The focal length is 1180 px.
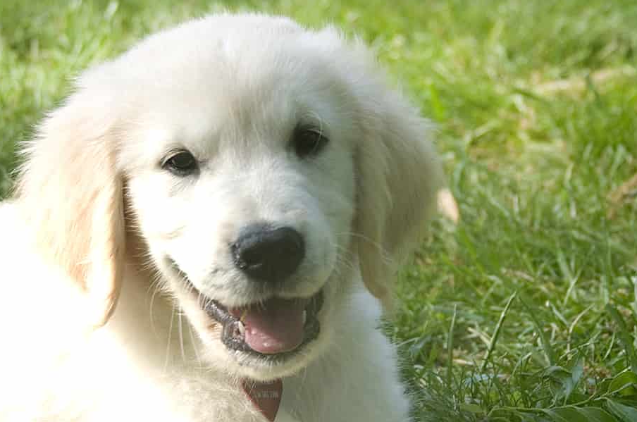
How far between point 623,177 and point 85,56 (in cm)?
238

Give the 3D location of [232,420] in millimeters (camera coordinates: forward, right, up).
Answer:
(2794, -205, -498)

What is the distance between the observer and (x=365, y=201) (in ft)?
9.75

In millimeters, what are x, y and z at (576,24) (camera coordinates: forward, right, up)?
(5676, 1226, 889)

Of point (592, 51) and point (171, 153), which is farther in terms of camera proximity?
point (592, 51)

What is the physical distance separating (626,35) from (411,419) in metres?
3.07

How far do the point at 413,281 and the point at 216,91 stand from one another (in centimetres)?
155

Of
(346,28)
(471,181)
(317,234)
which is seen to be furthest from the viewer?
(346,28)

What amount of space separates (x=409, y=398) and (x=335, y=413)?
1.14 feet

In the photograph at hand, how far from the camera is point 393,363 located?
3.22 metres

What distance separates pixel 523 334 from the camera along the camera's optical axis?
3618mm

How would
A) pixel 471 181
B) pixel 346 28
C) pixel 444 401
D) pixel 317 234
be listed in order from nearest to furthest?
1. pixel 317 234
2. pixel 444 401
3. pixel 471 181
4. pixel 346 28

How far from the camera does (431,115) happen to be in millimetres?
5120

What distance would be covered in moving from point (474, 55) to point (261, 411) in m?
3.07

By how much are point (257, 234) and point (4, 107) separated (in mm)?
2608

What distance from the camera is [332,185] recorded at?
2.83 metres

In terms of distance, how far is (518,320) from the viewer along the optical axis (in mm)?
3688

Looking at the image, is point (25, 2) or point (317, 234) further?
point (25, 2)

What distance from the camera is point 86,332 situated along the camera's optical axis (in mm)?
3030

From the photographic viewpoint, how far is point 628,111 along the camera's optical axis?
15.6ft

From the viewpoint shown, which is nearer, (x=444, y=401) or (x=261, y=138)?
(x=261, y=138)

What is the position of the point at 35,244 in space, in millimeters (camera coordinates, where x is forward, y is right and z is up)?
(2967, -711, -83)

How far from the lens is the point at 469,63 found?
17.9 feet
